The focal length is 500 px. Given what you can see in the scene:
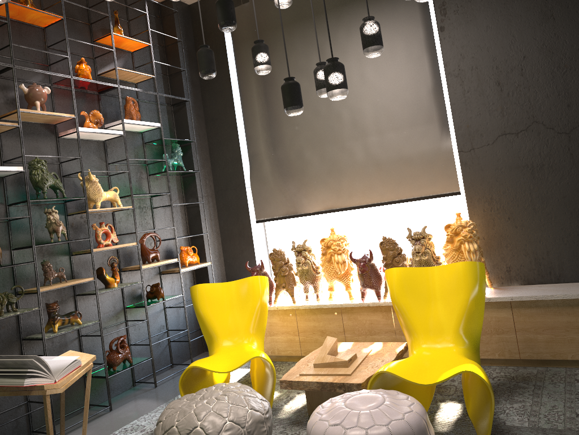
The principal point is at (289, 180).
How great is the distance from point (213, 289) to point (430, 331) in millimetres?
1765

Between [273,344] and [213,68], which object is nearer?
[213,68]

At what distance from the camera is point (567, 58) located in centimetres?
380

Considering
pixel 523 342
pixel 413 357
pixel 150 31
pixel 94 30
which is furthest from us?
pixel 150 31

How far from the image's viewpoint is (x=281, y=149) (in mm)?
5270

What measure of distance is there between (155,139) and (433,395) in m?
3.61

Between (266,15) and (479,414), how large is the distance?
4.19 metres

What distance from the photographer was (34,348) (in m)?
3.81

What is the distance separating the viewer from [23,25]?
4.16 metres

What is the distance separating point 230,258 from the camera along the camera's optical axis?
222 inches

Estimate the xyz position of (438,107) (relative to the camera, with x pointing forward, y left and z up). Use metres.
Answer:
(4.50, -1.34, 0.66)

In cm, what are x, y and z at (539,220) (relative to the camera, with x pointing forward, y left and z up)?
(391, -196, -31)

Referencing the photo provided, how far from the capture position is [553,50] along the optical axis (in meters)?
3.85

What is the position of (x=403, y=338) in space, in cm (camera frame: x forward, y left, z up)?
(405, -93, -128)

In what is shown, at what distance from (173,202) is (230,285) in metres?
1.60

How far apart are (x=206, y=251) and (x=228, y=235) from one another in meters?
0.33

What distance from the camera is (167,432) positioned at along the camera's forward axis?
2.69 meters

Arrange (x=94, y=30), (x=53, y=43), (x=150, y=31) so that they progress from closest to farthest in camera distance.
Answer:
(x=53, y=43)
(x=94, y=30)
(x=150, y=31)

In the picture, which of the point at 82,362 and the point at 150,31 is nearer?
the point at 82,362

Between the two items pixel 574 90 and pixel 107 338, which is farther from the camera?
pixel 107 338

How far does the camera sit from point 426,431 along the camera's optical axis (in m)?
2.29

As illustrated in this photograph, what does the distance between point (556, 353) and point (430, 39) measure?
9.06 ft

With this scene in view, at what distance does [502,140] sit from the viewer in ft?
13.2
